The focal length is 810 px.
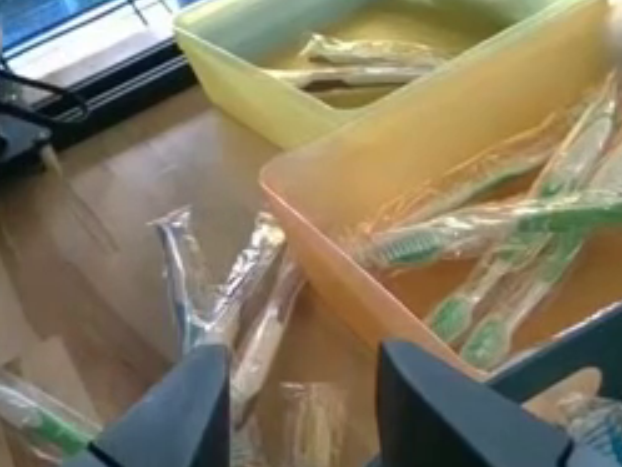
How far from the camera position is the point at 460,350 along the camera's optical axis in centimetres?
33.3

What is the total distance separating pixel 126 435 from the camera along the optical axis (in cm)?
7.5

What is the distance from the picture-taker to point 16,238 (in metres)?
0.528

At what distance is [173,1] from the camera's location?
11.212 feet

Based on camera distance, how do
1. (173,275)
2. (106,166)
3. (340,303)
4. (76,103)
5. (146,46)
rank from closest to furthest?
(340,303)
(173,275)
(106,166)
(76,103)
(146,46)

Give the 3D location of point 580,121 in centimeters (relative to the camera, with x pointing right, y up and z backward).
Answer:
(13.8, 5.8, -43.0)

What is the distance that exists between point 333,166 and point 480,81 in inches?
3.63

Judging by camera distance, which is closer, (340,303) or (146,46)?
(340,303)

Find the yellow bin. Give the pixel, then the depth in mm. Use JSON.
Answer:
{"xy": [385, 21], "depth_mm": 638}

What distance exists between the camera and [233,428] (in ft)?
1.119

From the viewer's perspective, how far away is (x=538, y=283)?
1.168ft

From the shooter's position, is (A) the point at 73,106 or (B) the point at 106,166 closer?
(B) the point at 106,166

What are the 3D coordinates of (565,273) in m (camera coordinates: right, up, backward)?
(0.109, -0.017, -0.360)

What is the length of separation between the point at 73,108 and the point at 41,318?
249 millimetres

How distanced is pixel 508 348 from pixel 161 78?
0.405 metres

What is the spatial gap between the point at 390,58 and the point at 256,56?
0.123 meters

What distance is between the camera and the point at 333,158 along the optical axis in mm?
402

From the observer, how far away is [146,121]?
0.619m
